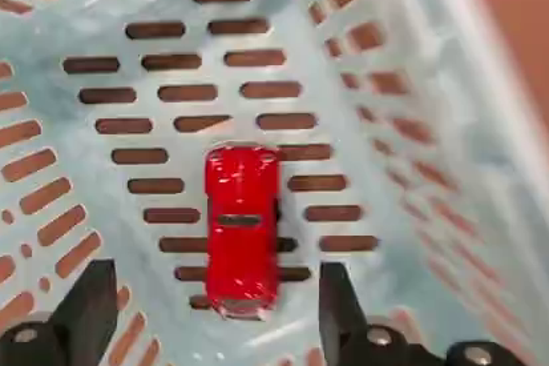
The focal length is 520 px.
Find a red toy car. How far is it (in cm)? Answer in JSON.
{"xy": [242, 171], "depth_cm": 30.6}
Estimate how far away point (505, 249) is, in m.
0.163
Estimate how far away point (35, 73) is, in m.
0.328
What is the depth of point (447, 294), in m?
0.281
